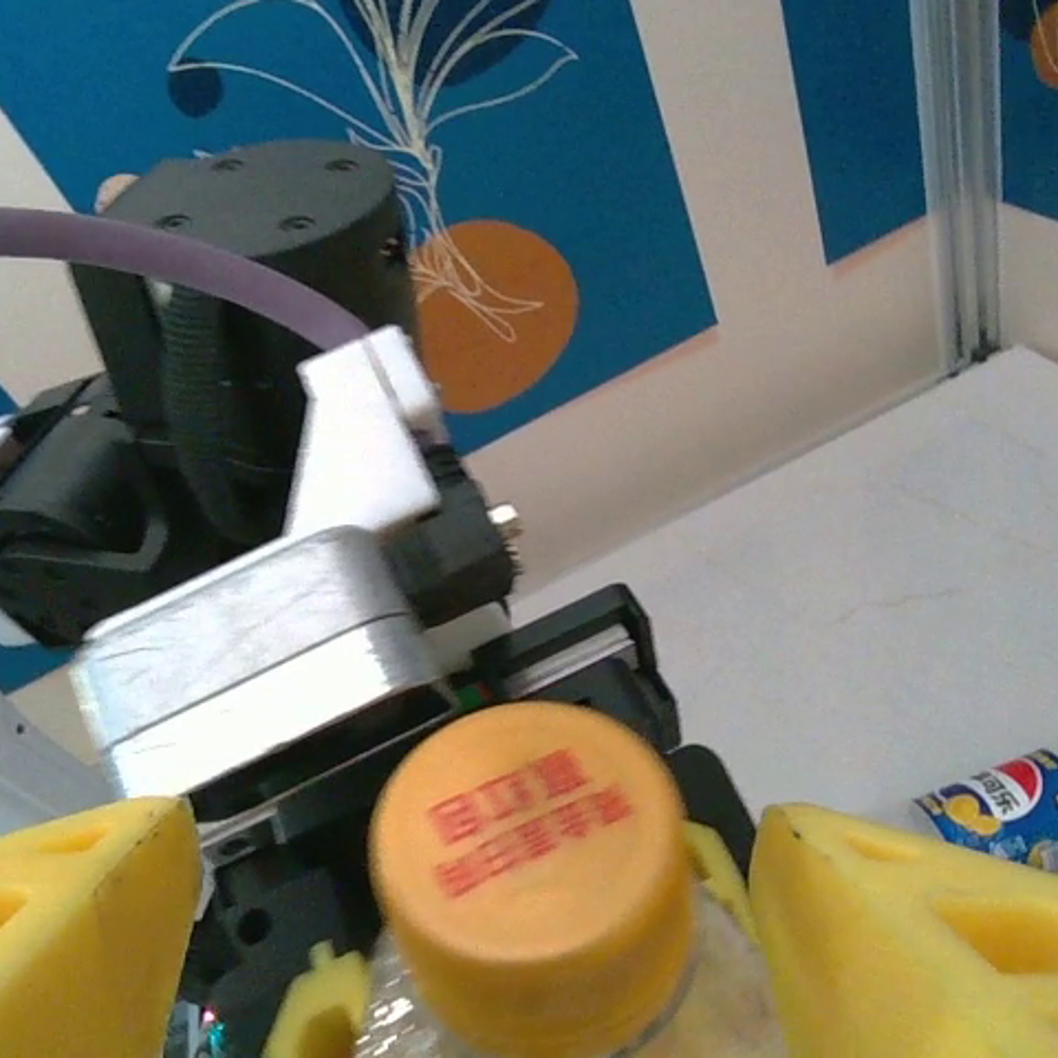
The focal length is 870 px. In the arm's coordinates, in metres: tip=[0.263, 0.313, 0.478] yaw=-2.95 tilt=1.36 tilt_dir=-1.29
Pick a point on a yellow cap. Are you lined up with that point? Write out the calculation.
Yellow cap: pixel (527, 854)
Spot straight below the gripper: (475, 838)
Gap right in the image ≈ 0.010 m
Gap up in the image ≈ -0.011 m
Image right, in the arm's axes = (cos(yaw), sin(yaw)) = (cos(-2.95), sin(-2.95)) = (-0.982, -0.190)
Image up, in the arm's axes = (-sin(yaw), cos(yaw)) = (0.190, -0.982)
Move = gap right × image right + gap up × image up = 0.010 × (-0.982, -0.190) + (-0.011) × (0.190, -0.982) = (-0.012, 0.009) m
Goal = tip + move = (0.263, 0.313) + (-0.012, 0.009) = (0.251, 0.322) m
Distance to move = √((-0.012)² + 0.009²) = 0.015 m
Lined up (within 0.02 m)? 0.015 < 0.02, so yes
